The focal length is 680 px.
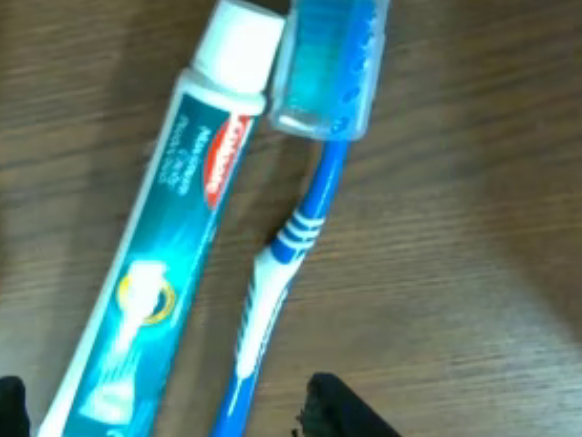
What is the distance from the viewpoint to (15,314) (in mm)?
192

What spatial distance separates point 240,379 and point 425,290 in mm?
58

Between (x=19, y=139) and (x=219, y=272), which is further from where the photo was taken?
(x=219, y=272)

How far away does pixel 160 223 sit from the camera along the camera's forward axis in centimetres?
16.4

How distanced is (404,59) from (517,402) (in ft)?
0.362

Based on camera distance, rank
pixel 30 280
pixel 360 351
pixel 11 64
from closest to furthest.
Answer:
pixel 11 64, pixel 30 280, pixel 360 351

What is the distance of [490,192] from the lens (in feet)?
0.636

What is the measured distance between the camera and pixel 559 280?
0.676 ft

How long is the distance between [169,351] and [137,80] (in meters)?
0.073

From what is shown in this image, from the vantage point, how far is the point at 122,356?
17.8 cm

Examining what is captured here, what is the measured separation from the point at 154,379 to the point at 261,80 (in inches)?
3.36

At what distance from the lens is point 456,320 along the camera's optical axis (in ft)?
0.681

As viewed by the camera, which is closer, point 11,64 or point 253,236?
point 11,64

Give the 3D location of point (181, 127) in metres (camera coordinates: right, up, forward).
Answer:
(-0.026, 0.021, 0.156)

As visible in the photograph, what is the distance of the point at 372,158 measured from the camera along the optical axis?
187 millimetres

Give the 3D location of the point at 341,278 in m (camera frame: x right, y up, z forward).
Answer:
(0.013, -0.017, 0.199)

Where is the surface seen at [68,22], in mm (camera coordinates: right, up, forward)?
(-56, 50, 164)

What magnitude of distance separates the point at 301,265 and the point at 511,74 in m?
0.074

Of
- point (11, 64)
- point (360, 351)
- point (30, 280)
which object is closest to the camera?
point (11, 64)

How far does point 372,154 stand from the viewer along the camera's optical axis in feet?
0.611

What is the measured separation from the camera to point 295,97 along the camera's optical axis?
6.43 inches

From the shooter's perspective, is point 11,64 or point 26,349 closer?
point 11,64
